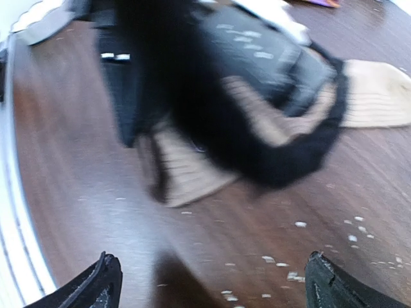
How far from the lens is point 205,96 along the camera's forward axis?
173 mm

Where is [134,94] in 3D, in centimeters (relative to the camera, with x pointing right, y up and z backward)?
(-4.1, 3.2, -11.3)

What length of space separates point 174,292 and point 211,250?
36mm

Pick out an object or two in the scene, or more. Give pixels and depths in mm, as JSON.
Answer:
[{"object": "blurred tan sock", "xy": [189, 170], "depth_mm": 146}]

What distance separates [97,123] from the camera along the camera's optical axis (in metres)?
0.171

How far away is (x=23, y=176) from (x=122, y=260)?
131 mm

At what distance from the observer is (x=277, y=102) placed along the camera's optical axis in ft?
0.210

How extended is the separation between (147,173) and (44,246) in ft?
0.347

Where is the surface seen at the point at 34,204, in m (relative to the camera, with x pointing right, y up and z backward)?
(-0.148, -0.044, -0.141)

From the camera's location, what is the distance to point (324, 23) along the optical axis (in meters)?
0.221

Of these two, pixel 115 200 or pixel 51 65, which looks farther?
pixel 51 65

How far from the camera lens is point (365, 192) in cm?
12.9

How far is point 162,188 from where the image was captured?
0.142m

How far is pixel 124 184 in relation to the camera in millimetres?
145

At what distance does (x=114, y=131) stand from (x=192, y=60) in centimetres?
8.7

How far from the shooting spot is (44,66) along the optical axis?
0.227 meters

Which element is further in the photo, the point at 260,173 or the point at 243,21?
the point at 260,173

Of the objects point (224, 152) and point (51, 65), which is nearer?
point (224, 152)
